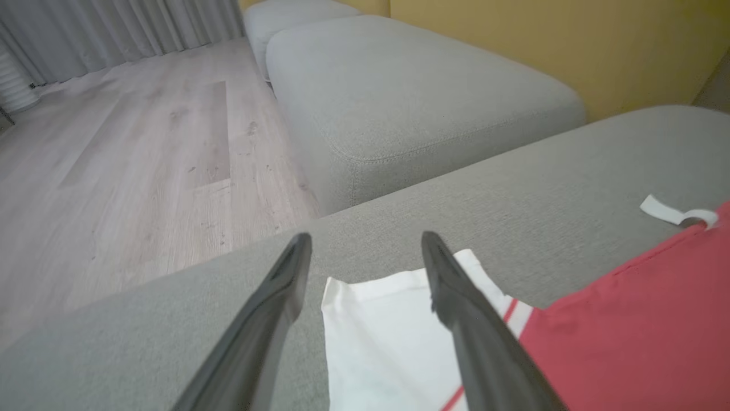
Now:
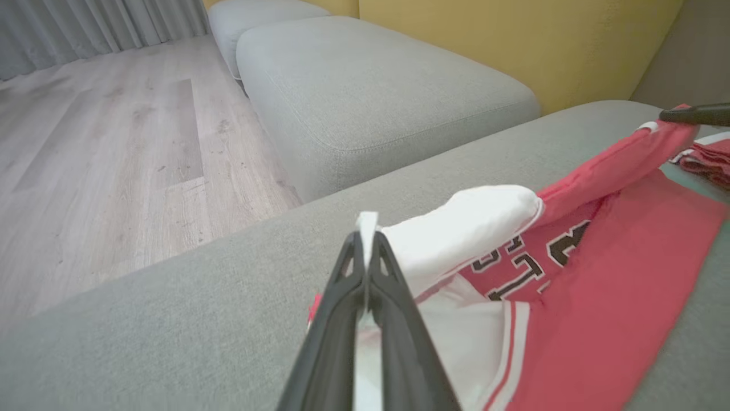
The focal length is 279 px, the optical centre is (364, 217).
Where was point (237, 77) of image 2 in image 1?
[267, 80]
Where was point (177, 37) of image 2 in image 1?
[216, 40]
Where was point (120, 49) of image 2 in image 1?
[163, 52]
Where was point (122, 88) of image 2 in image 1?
[162, 90]
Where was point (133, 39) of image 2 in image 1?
[175, 43]
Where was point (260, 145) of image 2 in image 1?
[286, 147]
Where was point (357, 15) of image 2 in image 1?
[388, 13]
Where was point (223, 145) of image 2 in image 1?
[251, 147]
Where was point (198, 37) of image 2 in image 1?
[235, 39]
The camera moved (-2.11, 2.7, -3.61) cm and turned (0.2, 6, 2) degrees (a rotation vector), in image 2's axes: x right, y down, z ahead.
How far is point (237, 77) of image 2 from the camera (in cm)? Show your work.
In image 1: (267, 80)
Lens distortion: small
Corrected for the turn = (267, 80) rotated by (-0.2, -6, -2) degrees = (228, 79)
Disparity in x = 228 - 237 = -9 px, too small to triangulate
Estimated depth ≈ 140.8 cm
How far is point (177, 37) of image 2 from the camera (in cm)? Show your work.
In image 1: (216, 40)
Lens distortion: small
Corrected for the turn = (216, 40) rotated by (-0.2, -6, -2) degrees = (170, 36)
Disparity in x = 170 - 177 = -7 px, too small to triangulate
Estimated depth ≈ 262.2 cm
